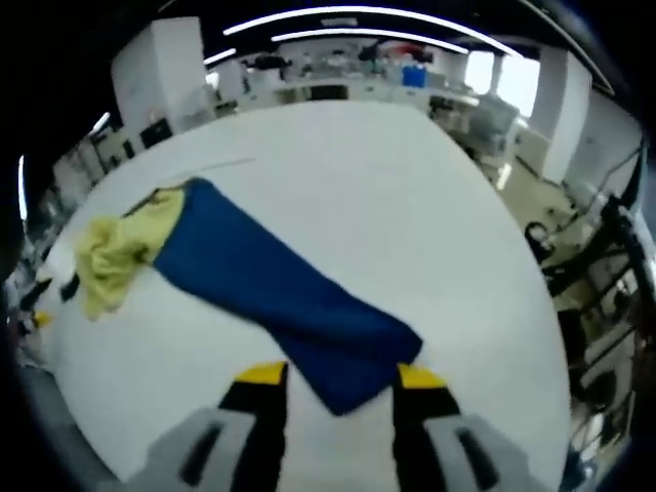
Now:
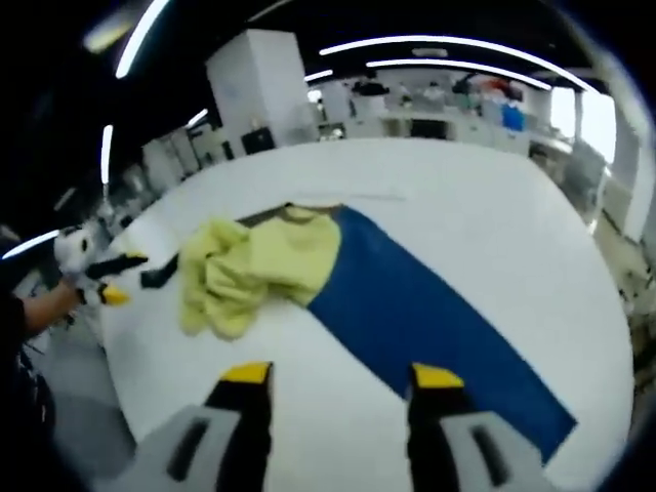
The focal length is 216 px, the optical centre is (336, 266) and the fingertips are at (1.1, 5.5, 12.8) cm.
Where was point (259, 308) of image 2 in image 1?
[129, 278]
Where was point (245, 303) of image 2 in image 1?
[118, 276]
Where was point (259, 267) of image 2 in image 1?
[122, 243]
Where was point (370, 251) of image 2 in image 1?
[204, 212]
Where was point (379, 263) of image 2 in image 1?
[209, 220]
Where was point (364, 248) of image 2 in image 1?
[200, 210]
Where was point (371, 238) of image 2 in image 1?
[207, 200]
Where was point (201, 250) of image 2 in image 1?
[87, 244]
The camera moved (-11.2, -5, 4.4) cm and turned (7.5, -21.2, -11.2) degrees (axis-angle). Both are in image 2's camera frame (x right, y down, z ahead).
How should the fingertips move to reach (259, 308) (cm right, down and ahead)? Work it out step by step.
Match in image 1: (129, 278)
Lens distortion: too large to triangulate
Depth by eye: about 24.8 cm
Right of the camera: about -9.5 cm
Down from the camera: about 5.2 cm
Offset = (right, down, depth) - fingertips = (-9.5, 5.2, 24.8) - (1.1, 5.5, 12.8) = (-10.6, -0.3, 12.0) cm
Between the fingers? no
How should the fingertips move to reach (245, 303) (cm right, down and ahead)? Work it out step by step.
Match in image 1: (118, 276)
Lens distortion: too large to triangulate
Depth by eye: about 23.7 cm
Right of the camera: about -10.8 cm
Down from the camera: about 4.5 cm
Offset = (right, down, depth) - fingertips = (-10.8, 4.5, 23.7) - (1.1, 5.5, 12.8) = (-11.9, -1.0, 10.9) cm
Between the fingers? no
